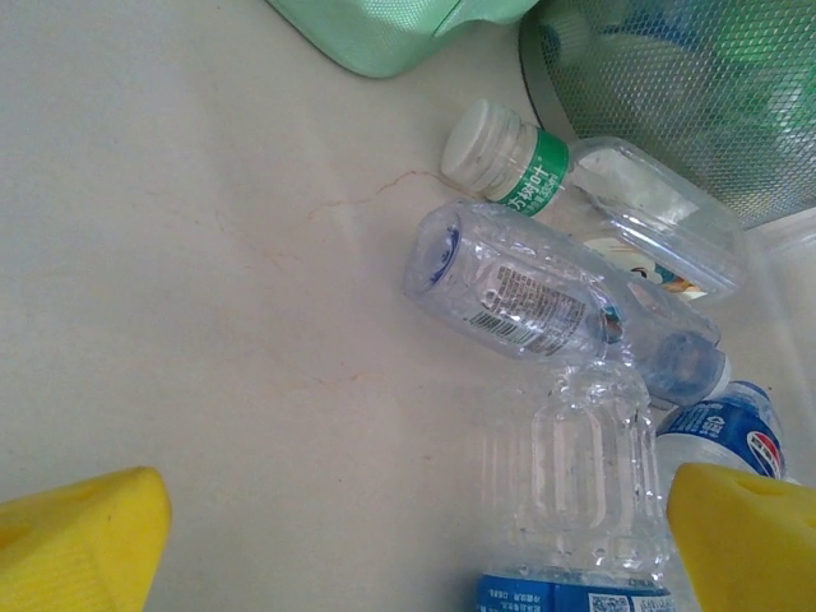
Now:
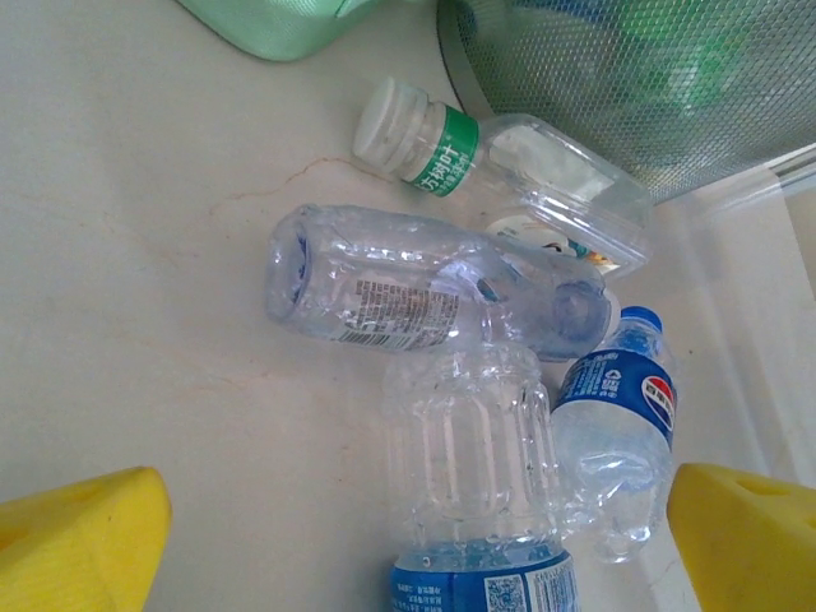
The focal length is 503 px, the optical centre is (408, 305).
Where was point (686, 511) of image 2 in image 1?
on the gripper
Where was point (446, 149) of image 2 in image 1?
[537, 170]
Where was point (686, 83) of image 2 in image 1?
[788, 105]
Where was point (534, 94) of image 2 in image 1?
[620, 117]
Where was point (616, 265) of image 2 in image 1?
[703, 293]
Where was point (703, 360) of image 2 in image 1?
[783, 399]
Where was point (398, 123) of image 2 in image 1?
[491, 138]
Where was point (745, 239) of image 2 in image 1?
out of view
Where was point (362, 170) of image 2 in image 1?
[449, 185]
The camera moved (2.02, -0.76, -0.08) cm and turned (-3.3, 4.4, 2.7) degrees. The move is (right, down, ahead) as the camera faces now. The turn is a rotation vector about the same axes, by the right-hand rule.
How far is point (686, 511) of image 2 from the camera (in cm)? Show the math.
Match in image 1: it moves with the camera, so can't triangulate
Depth by eye ~ 8.8 cm
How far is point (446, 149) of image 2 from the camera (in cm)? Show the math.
Match in image 1: (537, 170)
Lens distortion: small
Without the rotation = (537, 170) rotated by (3.3, -4.4, -2.7) degrees = (491, 136)
Parallax in x = 491 - 446 = 45 px
Pixels from centre = 491 - 408 = 83 px
Depth = (focal length * move right - pixels from centre * move ahead) / parallax = (503 * 2.02 - 83 * (-0.08)) / 45 = (1016.06 - (-6.64)) / 45 = 1022.7 / 45 = 22.7 cm
